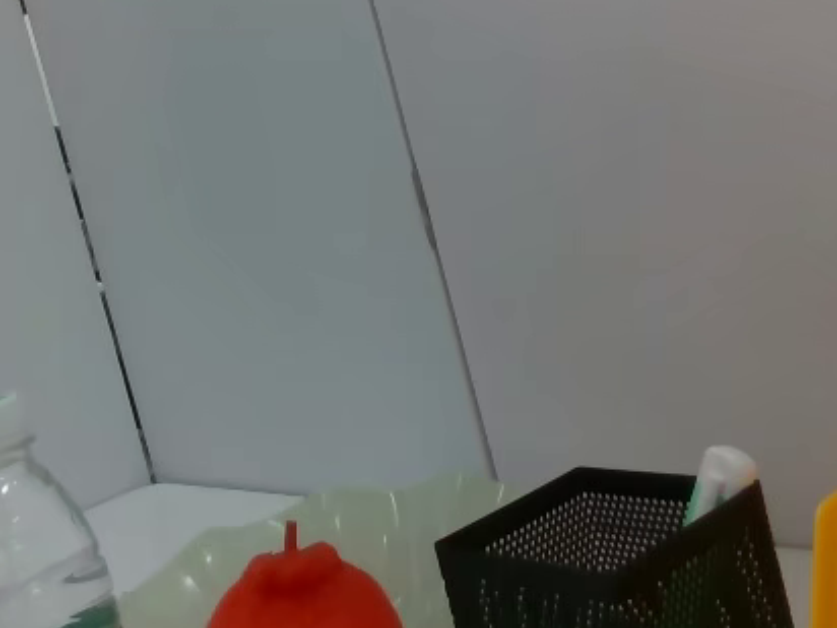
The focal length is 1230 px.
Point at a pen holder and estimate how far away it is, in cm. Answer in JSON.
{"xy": [582, 588], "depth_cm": 33.7}
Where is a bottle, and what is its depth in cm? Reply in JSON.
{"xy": [29, 592], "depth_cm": 44.3}
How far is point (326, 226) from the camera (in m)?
0.791
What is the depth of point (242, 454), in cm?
92.6
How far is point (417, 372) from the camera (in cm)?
75.7
